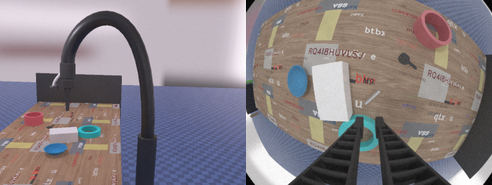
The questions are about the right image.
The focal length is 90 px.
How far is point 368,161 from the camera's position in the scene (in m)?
0.264

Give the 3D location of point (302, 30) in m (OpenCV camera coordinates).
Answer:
(-0.205, -0.190, 0.179)

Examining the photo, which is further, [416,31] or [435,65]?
[435,65]

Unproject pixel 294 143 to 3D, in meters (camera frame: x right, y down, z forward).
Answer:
(-1.380, 0.945, 1.099)

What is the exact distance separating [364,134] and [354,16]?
316 mm

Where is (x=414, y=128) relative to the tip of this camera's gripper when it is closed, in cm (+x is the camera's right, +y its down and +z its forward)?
(12.9, 6.8, 12.4)

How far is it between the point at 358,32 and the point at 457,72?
1.021 ft

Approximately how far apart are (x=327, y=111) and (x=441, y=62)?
1.025 ft

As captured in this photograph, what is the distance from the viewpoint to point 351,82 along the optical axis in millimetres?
207

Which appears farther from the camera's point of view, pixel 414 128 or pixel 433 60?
pixel 414 128

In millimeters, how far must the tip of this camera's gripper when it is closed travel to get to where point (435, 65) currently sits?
219

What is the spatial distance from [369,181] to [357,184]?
34.8cm

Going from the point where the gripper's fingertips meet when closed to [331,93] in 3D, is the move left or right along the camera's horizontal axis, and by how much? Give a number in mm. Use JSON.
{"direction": "left", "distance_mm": 73}

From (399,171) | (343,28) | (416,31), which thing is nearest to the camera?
(399,171)

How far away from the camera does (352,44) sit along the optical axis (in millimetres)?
189

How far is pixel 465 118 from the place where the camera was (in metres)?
0.216

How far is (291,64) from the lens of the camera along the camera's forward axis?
0.203 meters

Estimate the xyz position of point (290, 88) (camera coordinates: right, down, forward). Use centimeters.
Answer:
(-23.4, -1.2, 20.0)

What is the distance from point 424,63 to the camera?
18.9 cm

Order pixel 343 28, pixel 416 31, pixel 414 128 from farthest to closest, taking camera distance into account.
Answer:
1. pixel 414 128
2. pixel 343 28
3. pixel 416 31

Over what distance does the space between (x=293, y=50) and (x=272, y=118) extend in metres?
0.366

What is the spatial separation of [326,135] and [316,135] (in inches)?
1.64

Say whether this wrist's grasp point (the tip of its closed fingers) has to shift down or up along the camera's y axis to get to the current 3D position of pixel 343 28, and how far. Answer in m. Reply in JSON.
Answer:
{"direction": "up", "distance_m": 0.193}

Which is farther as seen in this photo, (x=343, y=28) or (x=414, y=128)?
(x=414, y=128)

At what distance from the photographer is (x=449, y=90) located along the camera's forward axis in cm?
19.9

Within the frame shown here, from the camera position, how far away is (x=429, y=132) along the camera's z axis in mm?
229

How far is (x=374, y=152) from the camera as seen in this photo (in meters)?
0.250
